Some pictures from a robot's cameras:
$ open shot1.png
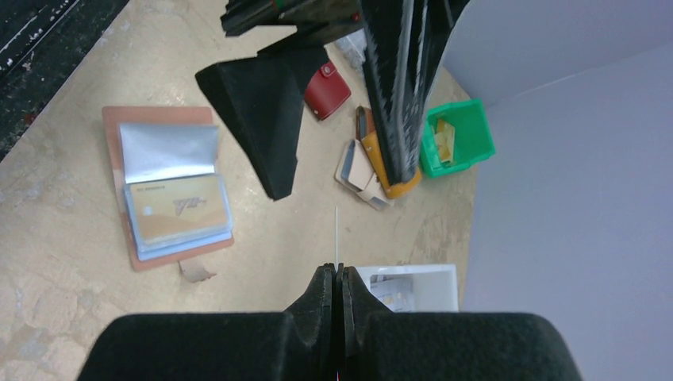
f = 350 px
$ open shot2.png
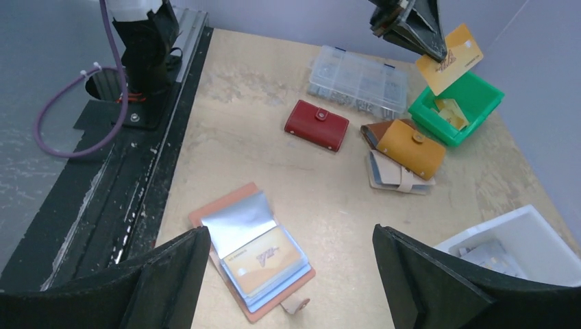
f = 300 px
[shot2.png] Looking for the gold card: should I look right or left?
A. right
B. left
A. right
